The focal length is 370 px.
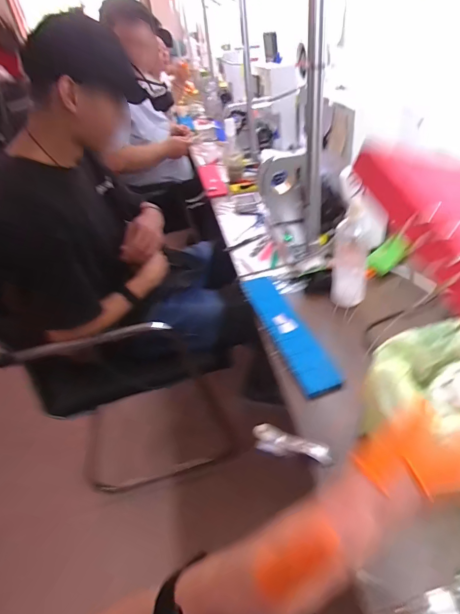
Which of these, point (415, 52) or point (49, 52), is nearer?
point (49, 52)

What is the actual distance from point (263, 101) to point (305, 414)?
2.415 ft

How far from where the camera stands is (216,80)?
206.8cm

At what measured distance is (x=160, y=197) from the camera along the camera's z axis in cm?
154.8

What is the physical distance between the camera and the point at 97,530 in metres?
1.629

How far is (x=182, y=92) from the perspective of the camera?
7.567ft

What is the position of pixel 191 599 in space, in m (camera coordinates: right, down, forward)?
(-0.025, 0.195, 0.253)

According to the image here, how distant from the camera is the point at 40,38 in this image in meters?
0.641

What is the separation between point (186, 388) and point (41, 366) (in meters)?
0.543

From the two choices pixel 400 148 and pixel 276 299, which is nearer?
pixel 276 299

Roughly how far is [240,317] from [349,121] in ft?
1.776

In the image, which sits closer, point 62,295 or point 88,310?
point 62,295

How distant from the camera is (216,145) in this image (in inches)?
69.53

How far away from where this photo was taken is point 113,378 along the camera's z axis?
0.894 meters

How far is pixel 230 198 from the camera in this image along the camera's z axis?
48.69 inches

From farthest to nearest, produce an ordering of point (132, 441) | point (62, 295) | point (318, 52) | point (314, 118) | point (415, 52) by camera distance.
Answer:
point (132, 441), point (62, 295), point (415, 52), point (314, 118), point (318, 52)

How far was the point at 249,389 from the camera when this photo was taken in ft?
3.619

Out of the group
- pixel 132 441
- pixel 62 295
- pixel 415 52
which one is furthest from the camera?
pixel 132 441

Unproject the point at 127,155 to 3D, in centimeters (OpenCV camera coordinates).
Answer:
(-33.3, -49.8, 123.7)

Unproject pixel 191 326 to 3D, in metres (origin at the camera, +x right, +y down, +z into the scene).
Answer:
(-0.096, 0.049, 0.956)

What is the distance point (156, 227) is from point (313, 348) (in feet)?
1.582

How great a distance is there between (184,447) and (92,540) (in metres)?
0.782

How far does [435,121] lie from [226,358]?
2.800 ft
